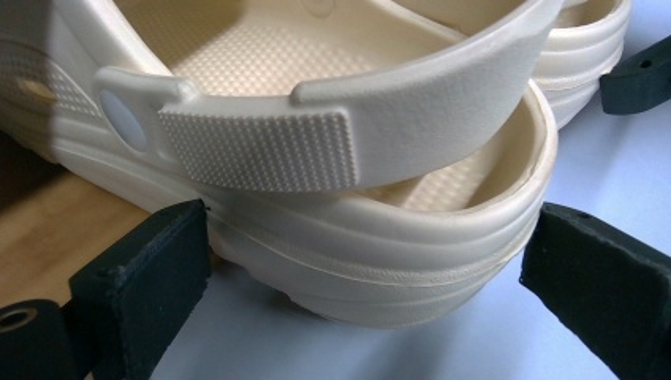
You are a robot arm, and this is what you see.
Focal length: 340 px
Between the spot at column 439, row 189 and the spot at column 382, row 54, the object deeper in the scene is the spot at column 382, row 54.
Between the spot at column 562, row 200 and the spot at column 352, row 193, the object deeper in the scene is the spot at column 562, row 200.
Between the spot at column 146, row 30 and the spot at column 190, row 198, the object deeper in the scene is the spot at column 146, row 30.
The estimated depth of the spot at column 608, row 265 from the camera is 6.6 cm.
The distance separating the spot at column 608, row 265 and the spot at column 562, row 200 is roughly 10.5 cm.
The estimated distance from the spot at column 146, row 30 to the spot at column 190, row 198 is 11.0 cm.
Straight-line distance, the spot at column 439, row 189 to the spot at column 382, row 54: 8.8 cm.
